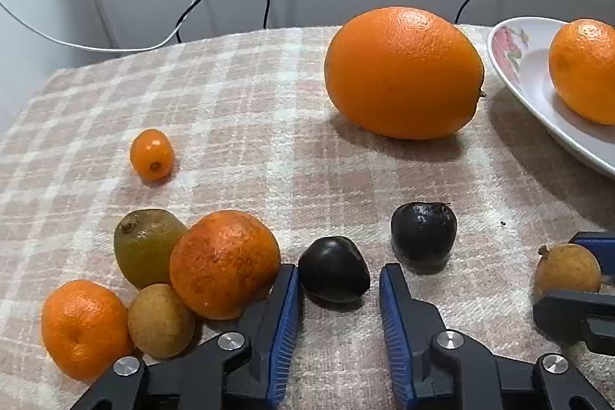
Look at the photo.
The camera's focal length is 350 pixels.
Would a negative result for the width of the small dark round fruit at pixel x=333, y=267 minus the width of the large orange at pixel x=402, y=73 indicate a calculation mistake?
No.
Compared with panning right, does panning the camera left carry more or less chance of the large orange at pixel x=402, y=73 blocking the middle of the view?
Less.
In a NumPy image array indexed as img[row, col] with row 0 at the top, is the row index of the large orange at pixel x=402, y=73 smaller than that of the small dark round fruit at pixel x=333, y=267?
Yes.
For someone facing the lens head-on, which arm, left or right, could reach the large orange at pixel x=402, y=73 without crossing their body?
Left.
